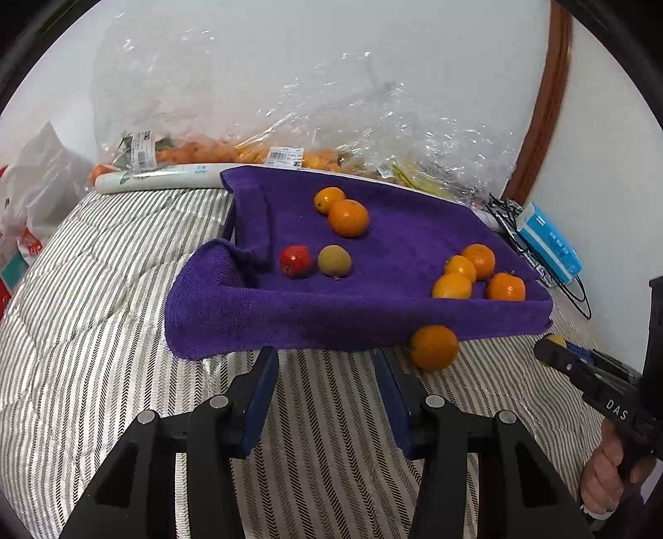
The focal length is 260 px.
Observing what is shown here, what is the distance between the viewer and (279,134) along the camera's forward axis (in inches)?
13.32

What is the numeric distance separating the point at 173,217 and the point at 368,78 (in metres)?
0.358

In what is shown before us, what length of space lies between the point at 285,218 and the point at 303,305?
14.8 cm

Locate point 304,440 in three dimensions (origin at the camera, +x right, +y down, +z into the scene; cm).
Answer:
(-1.2, 8.0, 11.6)

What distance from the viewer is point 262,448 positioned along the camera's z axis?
0.107m

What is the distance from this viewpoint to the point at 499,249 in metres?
0.282

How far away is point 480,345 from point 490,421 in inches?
5.87

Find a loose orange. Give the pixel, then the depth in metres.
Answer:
(434, 346), 0.150 metres

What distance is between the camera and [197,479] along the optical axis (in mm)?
43

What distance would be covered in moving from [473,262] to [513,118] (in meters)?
0.571

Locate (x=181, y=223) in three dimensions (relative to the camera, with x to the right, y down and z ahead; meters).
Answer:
(-0.150, -0.066, 0.226)

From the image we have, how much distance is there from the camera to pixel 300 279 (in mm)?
194

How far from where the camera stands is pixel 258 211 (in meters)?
0.219

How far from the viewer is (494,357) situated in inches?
7.26

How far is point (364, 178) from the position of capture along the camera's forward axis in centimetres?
32.5

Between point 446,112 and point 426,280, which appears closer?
point 426,280

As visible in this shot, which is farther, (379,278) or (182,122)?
(182,122)

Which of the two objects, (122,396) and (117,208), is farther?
(117,208)
